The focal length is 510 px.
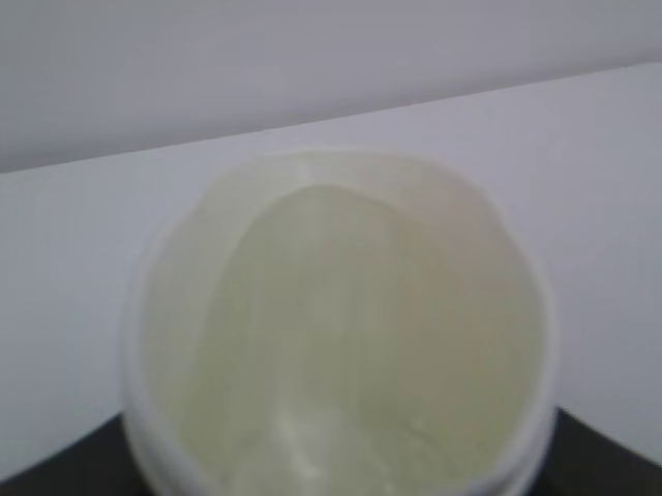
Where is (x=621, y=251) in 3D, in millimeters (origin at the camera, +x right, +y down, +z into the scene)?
(126, 9, 223)

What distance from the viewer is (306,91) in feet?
1.157

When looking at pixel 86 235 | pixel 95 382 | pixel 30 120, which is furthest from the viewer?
pixel 30 120

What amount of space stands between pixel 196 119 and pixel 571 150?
23.6cm

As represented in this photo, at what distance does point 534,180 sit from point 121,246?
0.213m

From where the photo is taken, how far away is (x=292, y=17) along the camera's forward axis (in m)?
0.320

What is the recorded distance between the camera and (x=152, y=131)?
0.334m

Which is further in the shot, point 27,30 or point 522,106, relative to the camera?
point 522,106

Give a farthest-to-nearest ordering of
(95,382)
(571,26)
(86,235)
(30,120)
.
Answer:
(571,26) → (30,120) → (86,235) → (95,382)

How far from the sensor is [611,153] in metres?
0.299

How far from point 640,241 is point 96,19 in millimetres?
301

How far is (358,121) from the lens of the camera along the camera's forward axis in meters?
0.346

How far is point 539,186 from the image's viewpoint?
0.270 metres

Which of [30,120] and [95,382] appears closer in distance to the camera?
[95,382]

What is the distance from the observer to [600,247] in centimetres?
22.7

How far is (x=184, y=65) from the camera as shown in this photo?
0.316 metres

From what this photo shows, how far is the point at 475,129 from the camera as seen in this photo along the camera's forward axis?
0.331m

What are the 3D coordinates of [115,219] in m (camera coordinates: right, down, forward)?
(-0.107, -0.006, 0.254)

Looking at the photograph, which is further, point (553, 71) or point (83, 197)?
point (553, 71)

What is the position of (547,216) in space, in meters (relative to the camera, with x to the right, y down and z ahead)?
(0.105, -0.007, 0.247)

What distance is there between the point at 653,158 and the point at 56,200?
0.330m

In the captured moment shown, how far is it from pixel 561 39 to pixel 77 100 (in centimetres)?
34.9
